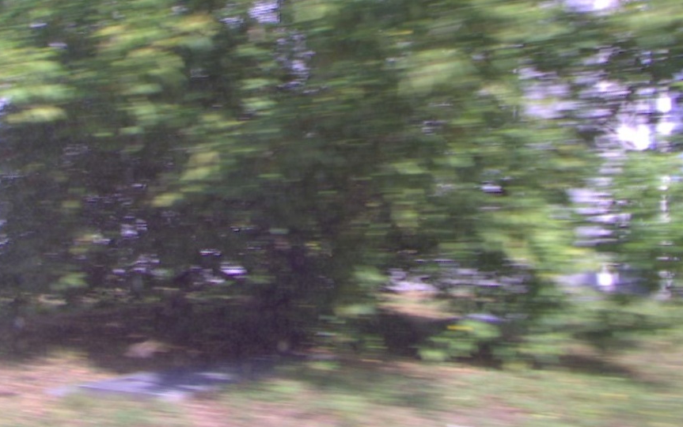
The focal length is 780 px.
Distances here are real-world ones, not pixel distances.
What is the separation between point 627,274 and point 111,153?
133 inches

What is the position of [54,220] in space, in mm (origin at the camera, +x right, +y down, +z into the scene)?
(-2148, 44, 5618)

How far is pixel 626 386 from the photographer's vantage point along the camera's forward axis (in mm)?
5325

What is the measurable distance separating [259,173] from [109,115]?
1.41m

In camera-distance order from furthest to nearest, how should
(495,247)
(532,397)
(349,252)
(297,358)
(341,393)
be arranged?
1. (349,252)
2. (297,358)
3. (495,247)
4. (532,397)
5. (341,393)

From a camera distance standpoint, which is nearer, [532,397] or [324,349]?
[532,397]

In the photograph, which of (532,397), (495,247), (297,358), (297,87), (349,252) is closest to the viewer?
(297,87)

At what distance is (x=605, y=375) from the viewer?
18.4 ft

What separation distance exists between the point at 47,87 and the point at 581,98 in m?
4.36

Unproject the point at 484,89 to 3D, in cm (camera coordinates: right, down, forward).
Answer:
(108, -90, 621)

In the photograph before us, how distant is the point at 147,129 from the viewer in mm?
4949

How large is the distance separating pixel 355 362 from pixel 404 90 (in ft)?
7.93

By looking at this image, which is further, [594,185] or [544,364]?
[544,364]

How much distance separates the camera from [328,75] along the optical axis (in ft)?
11.5

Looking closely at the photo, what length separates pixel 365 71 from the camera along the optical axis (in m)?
3.40

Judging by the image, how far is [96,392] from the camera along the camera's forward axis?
4282 mm

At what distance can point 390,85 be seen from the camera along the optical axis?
3701mm

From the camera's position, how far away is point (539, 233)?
5.58 metres

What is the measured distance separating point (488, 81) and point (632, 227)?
4.47ft

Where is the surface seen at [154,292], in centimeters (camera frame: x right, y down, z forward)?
(-172, 69, 694)

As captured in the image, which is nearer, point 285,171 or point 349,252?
point 285,171

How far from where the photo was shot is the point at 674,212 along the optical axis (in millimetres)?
4798

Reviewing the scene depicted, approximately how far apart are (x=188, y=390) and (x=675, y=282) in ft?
9.63
